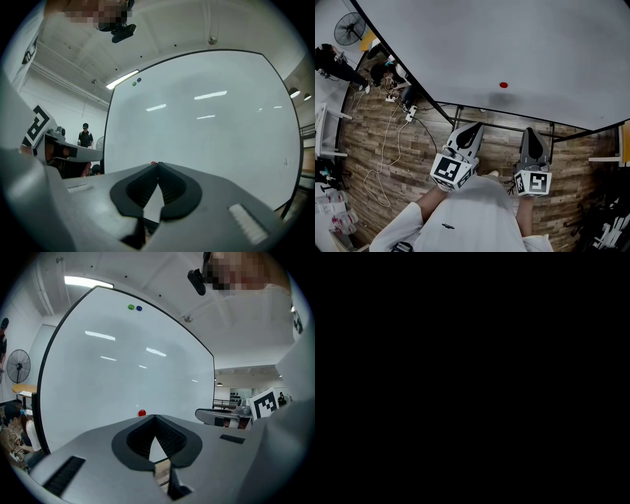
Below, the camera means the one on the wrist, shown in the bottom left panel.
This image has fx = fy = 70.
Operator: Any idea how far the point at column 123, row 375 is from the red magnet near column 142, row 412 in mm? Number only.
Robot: 153
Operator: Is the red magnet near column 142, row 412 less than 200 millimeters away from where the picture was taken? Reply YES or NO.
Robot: NO
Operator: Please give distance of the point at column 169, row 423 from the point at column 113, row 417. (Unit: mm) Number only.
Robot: 219
